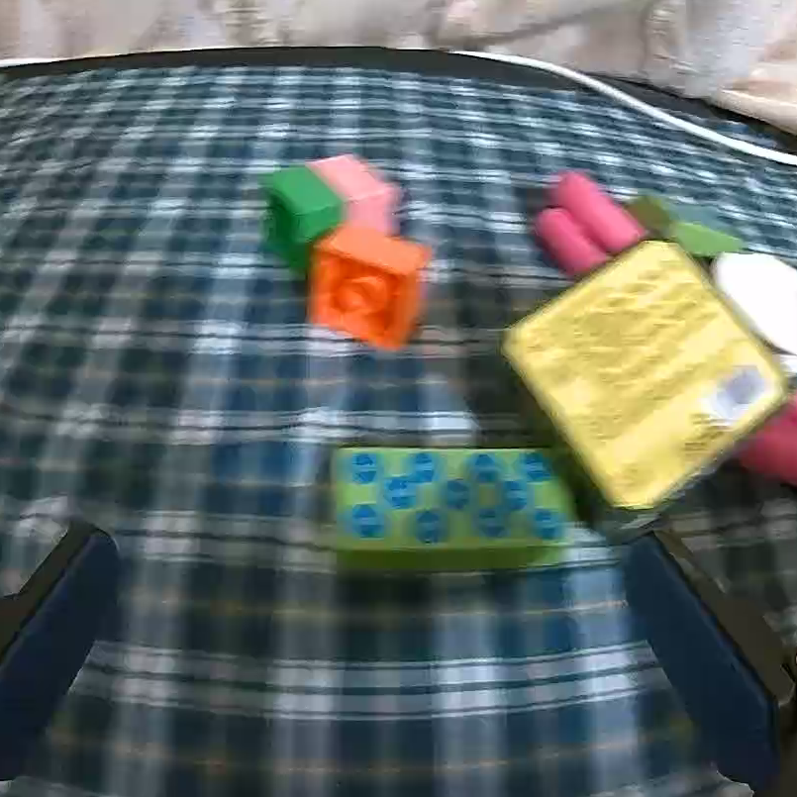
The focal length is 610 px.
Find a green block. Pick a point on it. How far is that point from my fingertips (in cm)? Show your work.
Where the fingertips would meet: pixel (370, 511), depth: about 13.1 cm
Green block: pixel (305, 210), depth: about 20.9 cm
Forward = object depth - fingertip depth = 20.9 - 13.1 = 7.8 cm
Right of the fingertips: about -2.3 cm
Down from the fingertips: about -8.4 cm
Total distance = sqrt(forward^2 + right^2 + down^2) = sqrt(7.8^2 + (-2.3)^2 + (-8.4)^2) = 11.7 cm
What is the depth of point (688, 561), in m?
0.086
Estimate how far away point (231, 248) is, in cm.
24.0
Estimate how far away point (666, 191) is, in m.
0.311
